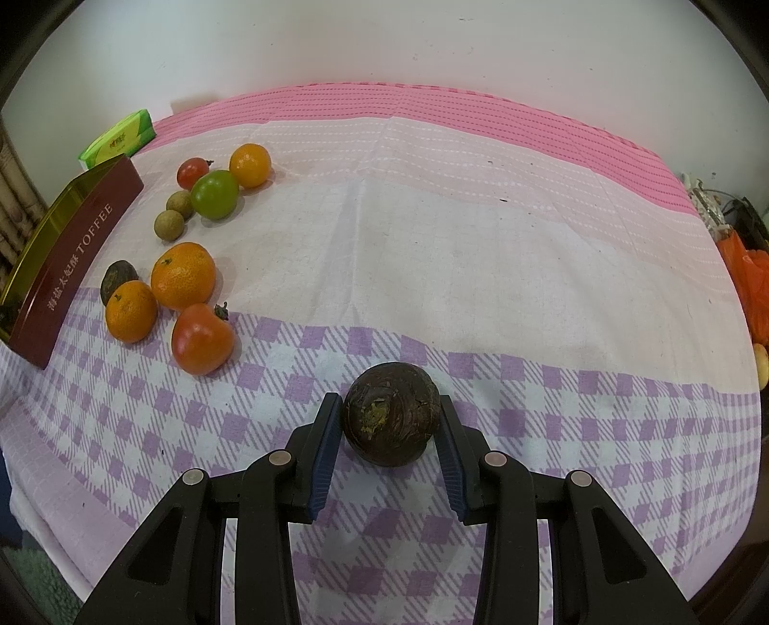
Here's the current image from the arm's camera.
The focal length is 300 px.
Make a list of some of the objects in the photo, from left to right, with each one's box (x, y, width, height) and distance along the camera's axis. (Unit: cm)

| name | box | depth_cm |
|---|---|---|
| yellow-orange round fruit | [150, 242, 66, 70] | 12.9 |
| green round fruit | [154, 210, 30, 32] | 16.4 |
| green round fruit | [166, 190, 28, 31] | 17.3 |
| red-orange tomato | [171, 302, 64, 73] | 11.5 |
| small red tomato | [177, 157, 36, 34] | 19.0 |
| green round fruit | [191, 170, 48, 50] | 16.6 |
| yellow-orange round fruit | [229, 143, 43, 46] | 17.9 |
| dark green oval fruit | [341, 362, 100, 105] | 10.1 |

